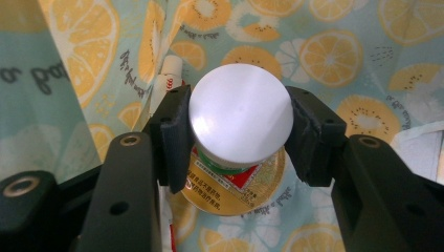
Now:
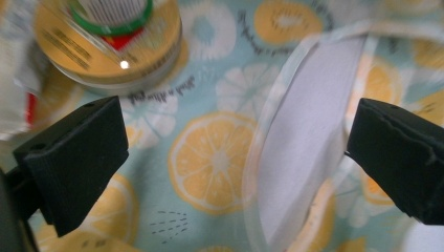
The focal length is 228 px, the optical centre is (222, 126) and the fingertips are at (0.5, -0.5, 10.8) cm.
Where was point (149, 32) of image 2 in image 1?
[262, 167]
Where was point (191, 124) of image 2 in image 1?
[293, 235]
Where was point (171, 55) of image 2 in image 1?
[277, 180]
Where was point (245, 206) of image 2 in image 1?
out of view
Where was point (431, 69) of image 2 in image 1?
out of view
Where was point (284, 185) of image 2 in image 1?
out of view
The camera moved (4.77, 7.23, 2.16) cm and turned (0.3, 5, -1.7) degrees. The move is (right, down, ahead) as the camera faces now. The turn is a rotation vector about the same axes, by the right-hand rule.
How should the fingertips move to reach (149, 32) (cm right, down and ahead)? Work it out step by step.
Same point in image 1: (262, 167)
Lens distortion: small
Corrected for the turn = (262, 167) rotated by (-0.3, -5, 1.7) degrees = (241, 169)
Shift in y = 169 - 32 = 137 px
Pixels from centre = 169 - 126 = 43 px
Depth = (focal length * move down - pixels from centre * move ahead) / shift = (228 * 7.23 - 43 * 2.16) / 137 = (1648.44 - 92.88) / 137 = 1555.56 / 137 = 11.4 cm
Right of the camera = (x - centre x) * depth / focal length = (149 - 222) * 11.4 / 228 = -3.7 cm
Down from the camera = (y - centre y) * depth / focal length = (32 - 126) * 11.4 / 228 = -4.7 cm
From the fingertips = (right, down, depth) - fingertips = (-3.7, -4.7, 11.4) - (0.5, -0.5, 10.8) = (-4.2, -4.2, 0.6) cm
If I closed now, would that point be between the fingertips? no
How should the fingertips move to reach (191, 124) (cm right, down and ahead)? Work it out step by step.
Same point in image 1: (293, 235)
Lens distortion: small
Corrected for the turn = (293, 235) rotated by (-0.3, -5, 1.7) degrees = (269, 236)
Shift in y = 236 - 124 = 112 px
Pixels from centre = 236 - 126 = 110 px
Depth = (focal length * move down - pixels from centre * move ahead) / shift = (228 * 7.23 - 110 * 2.16) / 112 = (1648.44 - 237.6) / 112 = 1410.84 / 112 = 12.6 cm
Right of the camera = (x - centre x) * depth / focal length = (191 - 222) * 12.6 / 228 = -1.7 cm
Down from the camera = (y - centre y) * depth / focal length = (124 - 126) * 12.6 / 228 = -0.1 cm
From the fingertips = (right, down, depth) - fingertips = (-1.7, -0.1, 12.6) - (0.5, -0.5, 10.8) = (-2.2, 0.4, 1.8) cm
If I closed now, would that point be between the fingertips? no
